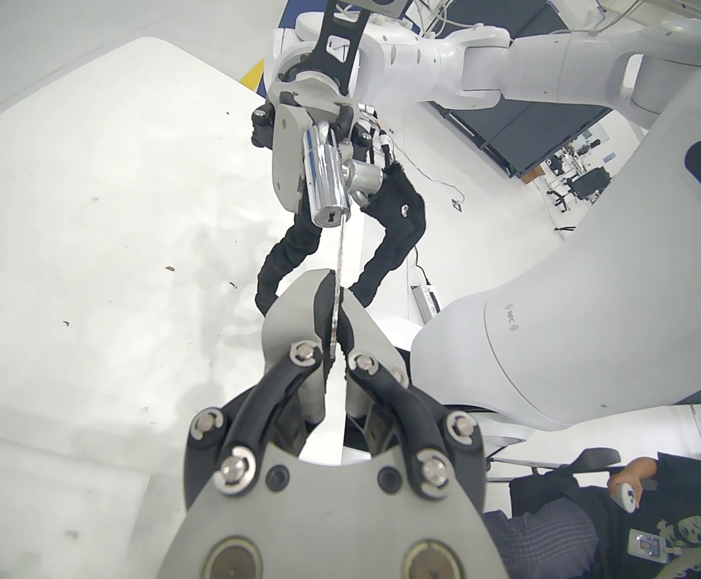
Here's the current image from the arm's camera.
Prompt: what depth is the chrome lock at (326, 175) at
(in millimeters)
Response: 123

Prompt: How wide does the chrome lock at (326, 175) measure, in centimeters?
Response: 1.9

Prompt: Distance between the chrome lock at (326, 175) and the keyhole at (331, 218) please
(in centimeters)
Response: 2.0

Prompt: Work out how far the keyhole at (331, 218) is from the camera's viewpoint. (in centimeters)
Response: 12.9

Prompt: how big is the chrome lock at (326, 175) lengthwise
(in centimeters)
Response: 5.2

